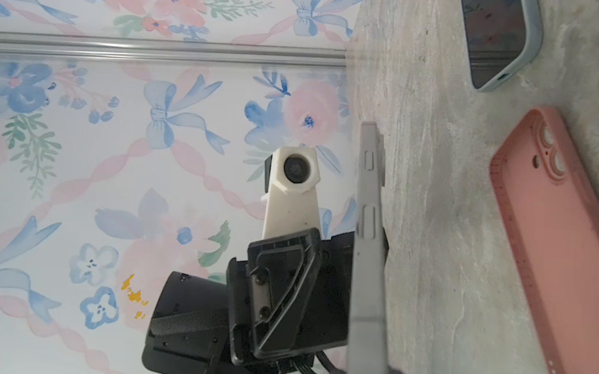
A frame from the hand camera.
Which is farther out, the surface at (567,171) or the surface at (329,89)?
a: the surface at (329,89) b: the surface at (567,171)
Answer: a
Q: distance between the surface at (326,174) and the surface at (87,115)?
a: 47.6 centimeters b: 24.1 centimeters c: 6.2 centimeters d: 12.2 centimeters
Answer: a
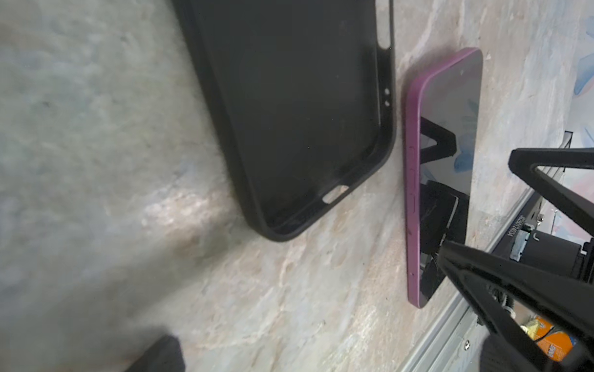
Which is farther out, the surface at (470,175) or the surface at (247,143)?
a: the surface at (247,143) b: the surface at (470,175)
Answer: b
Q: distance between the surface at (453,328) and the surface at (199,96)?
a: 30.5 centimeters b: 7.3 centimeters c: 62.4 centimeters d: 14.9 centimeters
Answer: a
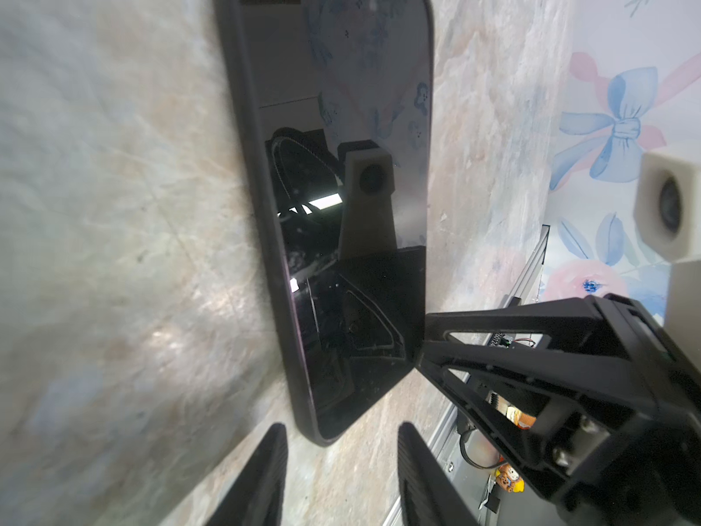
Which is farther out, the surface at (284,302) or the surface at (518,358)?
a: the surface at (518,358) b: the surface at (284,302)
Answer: a
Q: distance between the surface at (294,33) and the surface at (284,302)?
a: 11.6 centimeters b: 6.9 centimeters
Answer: b
